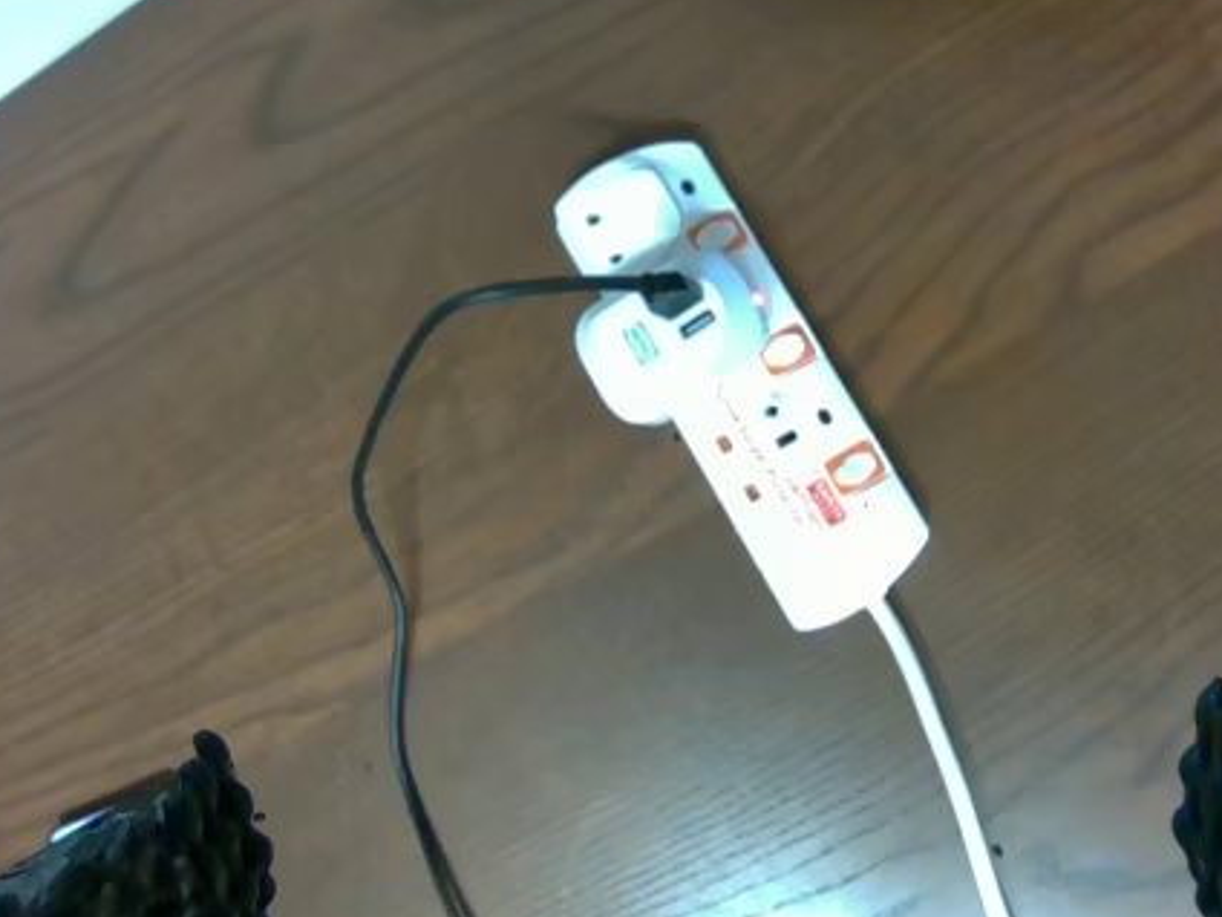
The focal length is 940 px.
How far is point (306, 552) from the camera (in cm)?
43.3
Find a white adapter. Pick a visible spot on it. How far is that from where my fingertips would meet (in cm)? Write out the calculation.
Where the fingertips would meet: pixel (690, 818), depth ≈ 9.5 cm
White adapter: pixel (716, 367), depth ≈ 34.6 cm
Ahead = object depth − fingertip depth = 34.6 − 9.5 = 25.1 cm
Right of the fingertips ≈ 0.9 cm
Down from the fingertips ≈ -7.4 cm
Straight-line distance = √(ahead² + right² + down²) = √(25.1² + 0.9² + (-7.4)²) = 26.2 cm
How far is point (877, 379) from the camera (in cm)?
38.8
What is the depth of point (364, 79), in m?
0.43
